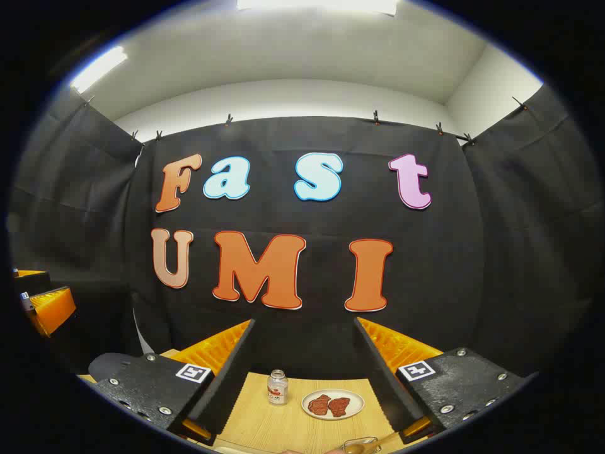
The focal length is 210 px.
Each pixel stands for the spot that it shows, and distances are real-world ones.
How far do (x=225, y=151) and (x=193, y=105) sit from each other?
899 millimetres

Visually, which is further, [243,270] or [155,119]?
[155,119]

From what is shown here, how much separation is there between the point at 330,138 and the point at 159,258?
1.003m

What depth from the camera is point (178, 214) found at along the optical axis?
787mm

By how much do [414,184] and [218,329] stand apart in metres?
1.084

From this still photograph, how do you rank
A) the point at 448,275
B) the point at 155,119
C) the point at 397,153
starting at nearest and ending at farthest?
the point at 448,275 < the point at 397,153 < the point at 155,119

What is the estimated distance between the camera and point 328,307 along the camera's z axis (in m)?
0.684

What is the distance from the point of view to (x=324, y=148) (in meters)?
0.806

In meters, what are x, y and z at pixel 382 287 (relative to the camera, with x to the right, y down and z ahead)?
(0.299, 0.257, 0.681)

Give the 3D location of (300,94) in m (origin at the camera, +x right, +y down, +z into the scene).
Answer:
(-0.013, -1.142, 1.217)

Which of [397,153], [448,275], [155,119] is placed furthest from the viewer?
[155,119]

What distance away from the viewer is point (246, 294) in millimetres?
711

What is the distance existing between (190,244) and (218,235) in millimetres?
151

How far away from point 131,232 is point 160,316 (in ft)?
1.591

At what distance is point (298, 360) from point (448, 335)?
26.32 inches

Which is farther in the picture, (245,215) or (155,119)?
(155,119)

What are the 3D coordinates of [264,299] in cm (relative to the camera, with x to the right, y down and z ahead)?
(-14.4, 31.0, 70.3)

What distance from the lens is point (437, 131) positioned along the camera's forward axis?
2.644 ft

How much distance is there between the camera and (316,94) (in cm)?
121.8

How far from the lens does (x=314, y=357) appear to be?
642 millimetres

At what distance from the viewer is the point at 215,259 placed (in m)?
0.739

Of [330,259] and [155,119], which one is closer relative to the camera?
[330,259]

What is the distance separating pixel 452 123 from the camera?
4.338ft
